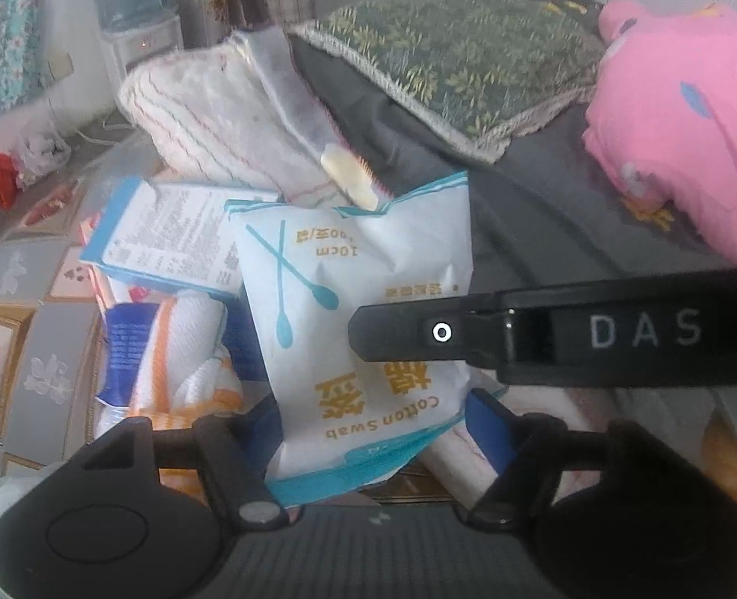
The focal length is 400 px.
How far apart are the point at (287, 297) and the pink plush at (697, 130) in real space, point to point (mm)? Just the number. 393
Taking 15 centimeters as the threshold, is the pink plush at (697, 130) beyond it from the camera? yes
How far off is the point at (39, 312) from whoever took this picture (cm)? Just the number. 27.0
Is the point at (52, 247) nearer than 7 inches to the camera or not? no
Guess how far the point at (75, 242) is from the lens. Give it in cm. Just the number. 31.1
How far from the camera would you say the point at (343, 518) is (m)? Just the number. 0.060
